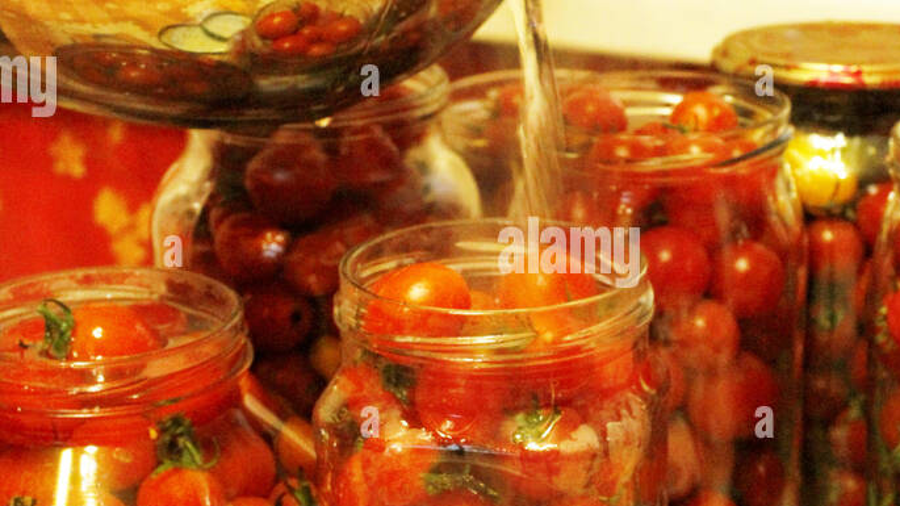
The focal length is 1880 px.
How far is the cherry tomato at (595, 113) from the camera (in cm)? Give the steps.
Opposite edges: (562, 111), (625, 111)
True span ≈ 2.9 cm
Span in pixels = 625 - 562 = 63 px
Depth = focal length · true span / span in pixels = 1880 · 2.9 / 63 = 86.5 cm
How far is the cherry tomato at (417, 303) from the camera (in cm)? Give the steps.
Opposite edges: (367, 307), (471, 307)
True span ≈ 3.9 cm
Span in pixels = 471 - 367 = 104 px
Depth = focal length · true span / span in pixels = 1880 · 3.9 / 104 = 70.5 cm
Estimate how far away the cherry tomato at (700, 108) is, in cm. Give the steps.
Opposite edges: (670, 117), (737, 116)
True span ≈ 3.1 cm
Span in pixels = √((737 - 670)² + (117 - 116)²) = 67 px
Depth = focal length · true span / span in pixels = 1880 · 3.1 / 67 = 87.0 cm
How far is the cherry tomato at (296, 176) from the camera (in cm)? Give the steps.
Opposite edges: (243, 181), (337, 181)
True span ≈ 4.4 cm
Span in pixels = 337 - 243 = 94 px
Depth = focal length · true span / span in pixels = 1880 · 4.4 / 94 = 88.0 cm
